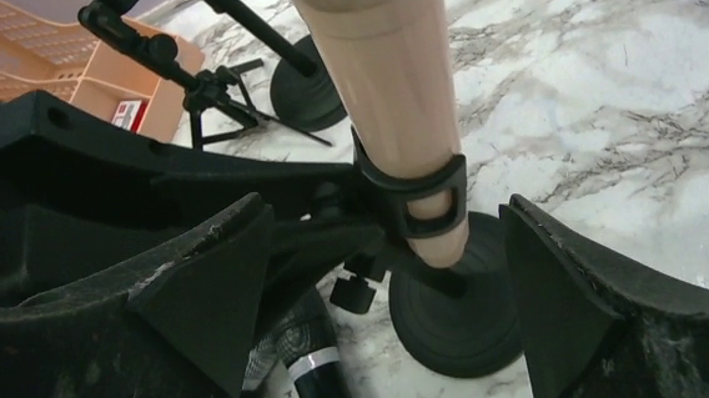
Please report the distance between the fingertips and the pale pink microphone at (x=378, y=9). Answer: roughly 7 cm
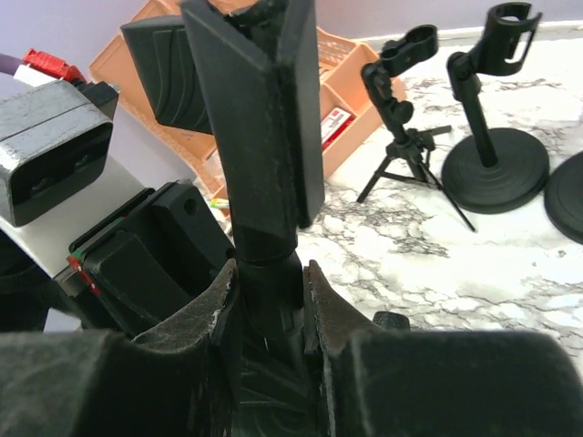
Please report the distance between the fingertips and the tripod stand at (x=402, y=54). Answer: roughly 25 cm
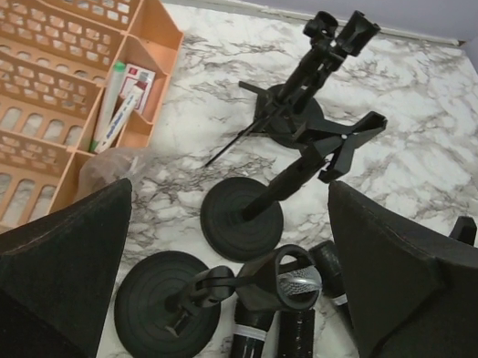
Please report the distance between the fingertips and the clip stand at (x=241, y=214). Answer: roughly 30 cm
